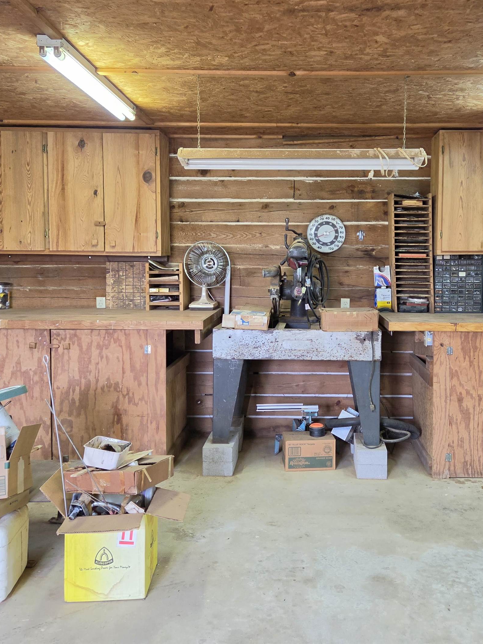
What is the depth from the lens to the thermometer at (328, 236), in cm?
489.0
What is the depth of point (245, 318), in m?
4.057
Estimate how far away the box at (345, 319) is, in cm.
424.7
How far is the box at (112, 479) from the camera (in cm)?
282.2
